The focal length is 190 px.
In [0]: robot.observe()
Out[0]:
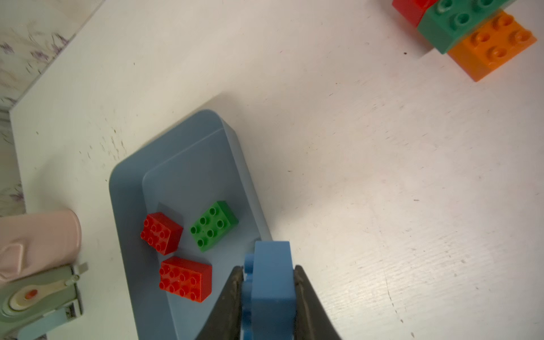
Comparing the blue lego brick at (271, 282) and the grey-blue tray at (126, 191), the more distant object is the grey-blue tray.
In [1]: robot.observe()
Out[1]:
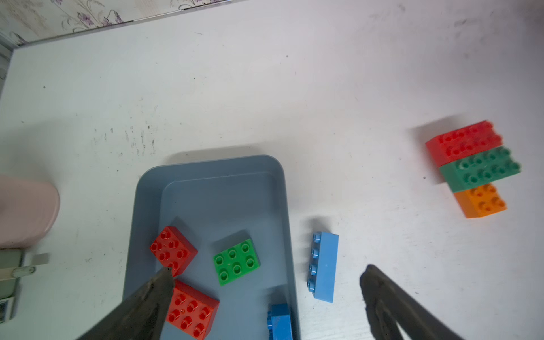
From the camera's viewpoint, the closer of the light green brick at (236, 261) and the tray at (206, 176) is the light green brick.
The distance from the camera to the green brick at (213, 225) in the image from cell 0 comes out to 218 mm.
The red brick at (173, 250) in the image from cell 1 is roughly 50 mm across.
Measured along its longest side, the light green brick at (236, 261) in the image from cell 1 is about 49 mm.
